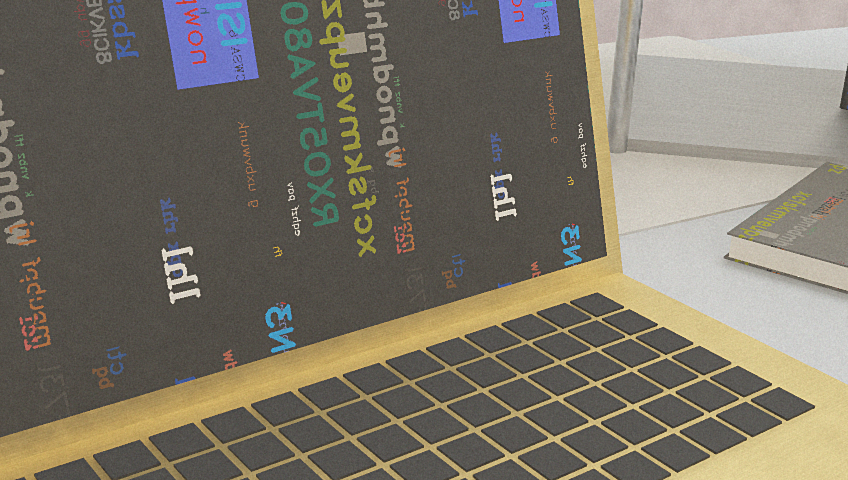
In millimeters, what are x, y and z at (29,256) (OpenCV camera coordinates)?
(-125, 5, 362)

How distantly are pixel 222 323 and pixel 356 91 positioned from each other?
0.10 meters

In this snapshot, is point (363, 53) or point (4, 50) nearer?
point (4, 50)

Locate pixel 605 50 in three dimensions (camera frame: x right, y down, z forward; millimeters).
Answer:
(151, -158, 953)

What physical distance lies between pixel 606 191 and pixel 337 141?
141 mm

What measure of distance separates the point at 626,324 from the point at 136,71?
217 mm

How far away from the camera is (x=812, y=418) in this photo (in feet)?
1.33

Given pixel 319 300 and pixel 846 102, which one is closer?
pixel 319 300

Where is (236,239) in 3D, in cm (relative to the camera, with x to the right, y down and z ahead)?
(-6.6, 0.0, 40.3)

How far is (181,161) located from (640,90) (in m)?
0.49

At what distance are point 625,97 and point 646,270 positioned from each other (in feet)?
0.58

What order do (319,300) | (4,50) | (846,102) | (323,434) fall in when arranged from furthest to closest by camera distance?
(846,102) → (319,300) → (323,434) → (4,50)

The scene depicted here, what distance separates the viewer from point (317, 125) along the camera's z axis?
16.52 inches

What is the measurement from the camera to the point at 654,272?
546mm

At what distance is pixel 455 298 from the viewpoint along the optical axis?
461 mm

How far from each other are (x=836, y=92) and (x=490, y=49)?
0.45m

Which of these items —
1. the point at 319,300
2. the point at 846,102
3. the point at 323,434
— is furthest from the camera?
the point at 846,102

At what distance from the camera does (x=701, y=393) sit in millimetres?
417

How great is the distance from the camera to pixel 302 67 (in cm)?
41.5

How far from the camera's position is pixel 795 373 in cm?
43.5

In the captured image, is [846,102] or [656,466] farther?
[846,102]

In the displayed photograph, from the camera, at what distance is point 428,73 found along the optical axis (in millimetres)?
447

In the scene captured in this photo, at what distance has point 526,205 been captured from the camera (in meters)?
0.48
